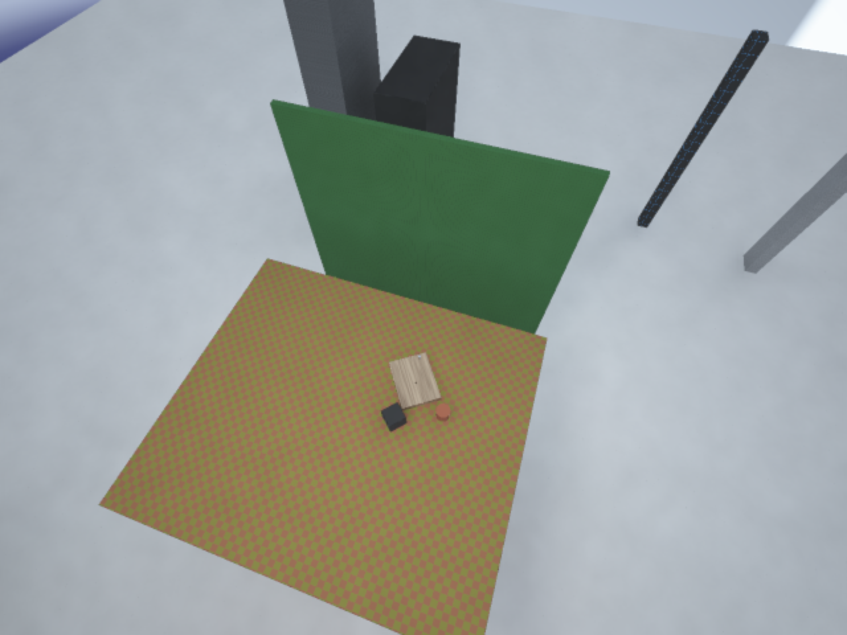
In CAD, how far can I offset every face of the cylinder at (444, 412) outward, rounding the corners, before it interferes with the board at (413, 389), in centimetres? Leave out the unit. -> 2.1
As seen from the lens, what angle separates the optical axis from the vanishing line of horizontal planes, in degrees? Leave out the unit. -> 59
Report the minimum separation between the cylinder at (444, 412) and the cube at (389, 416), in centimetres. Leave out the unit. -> 7.6
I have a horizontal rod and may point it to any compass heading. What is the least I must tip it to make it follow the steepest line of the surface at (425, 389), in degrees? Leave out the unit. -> 0
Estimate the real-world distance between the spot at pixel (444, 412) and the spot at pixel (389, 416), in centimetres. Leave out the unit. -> 13.5
